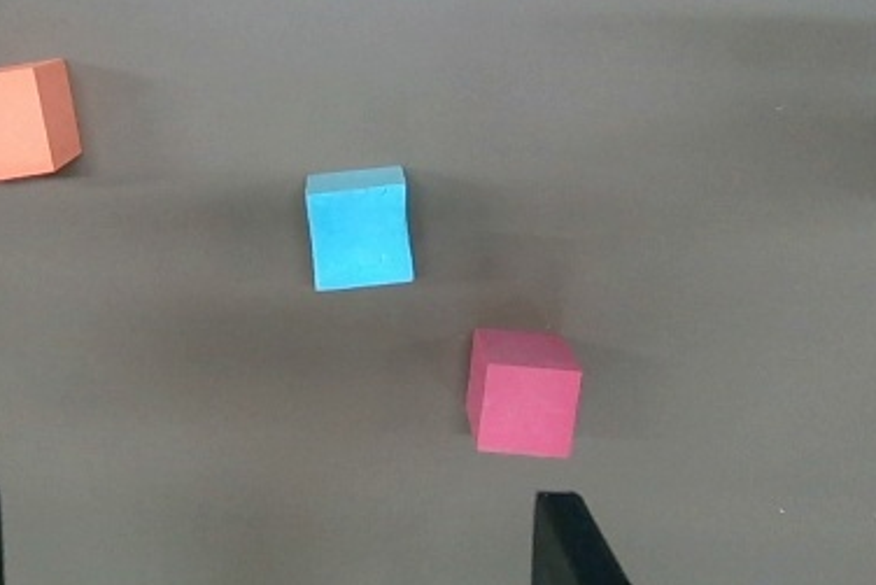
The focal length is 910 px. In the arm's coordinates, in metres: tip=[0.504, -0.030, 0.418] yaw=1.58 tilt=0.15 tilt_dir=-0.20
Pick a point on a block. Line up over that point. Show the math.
Block: at (8, 120)
Spot straight below the gripper: (332, 114)
Error right in the picture: about -0.186 m
Error up in the picture: about 0.011 m
Picture right, in the arm's axes = (cos(yaw), sin(yaw)) = (cos(1.58), sin(1.58)) = (-0.009, 1.000)
Picture up, in the arm's axes = (-sin(yaw), cos(yaw)) = (-1.000, -0.009)
Move = error right * picture right + error up * picture up = -0.186 * (-0.009, 1.000) + 0.011 * (-1.000, -0.009) = (-0.009, -0.186) m
New position = tip + move = (0.504, -0.030) + (-0.009, -0.186) = (0.495, -0.216) m
Length of the move = sqrt((-0.009)^2 + (-0.186)^2) = 0.186 m
Lined up before moving (within 0.02 m)? 0.186 >= 0.02, so no
